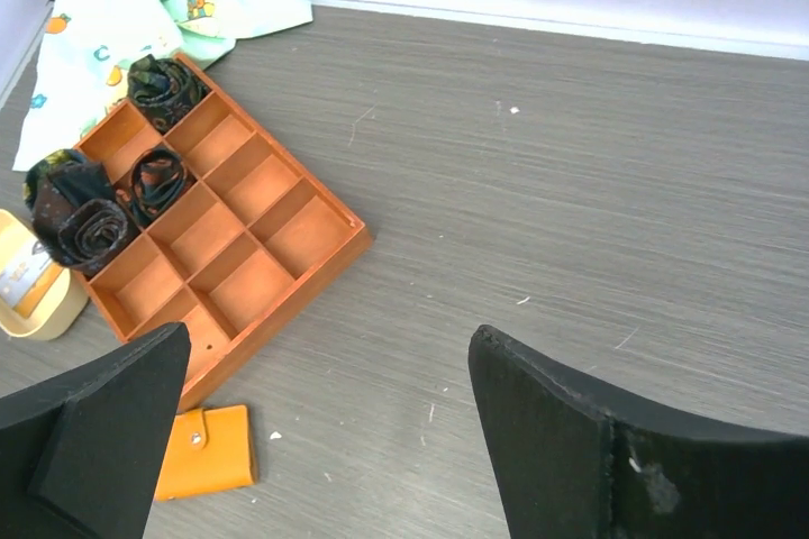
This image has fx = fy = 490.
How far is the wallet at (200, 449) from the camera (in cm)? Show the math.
Actual size ~ 7.9 cm
Endpoints: (195, 410), (207, 493)
Apparent size = sqrt((207 - 195)**2 + (493 - 410)**2) = 84 px
Distance from the camera = focal length * actual size / apparent size = 490 * 7.9 / 84 = 46.1 cm
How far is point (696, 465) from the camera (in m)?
0.056
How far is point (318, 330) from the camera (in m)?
0.499
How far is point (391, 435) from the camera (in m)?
0.452
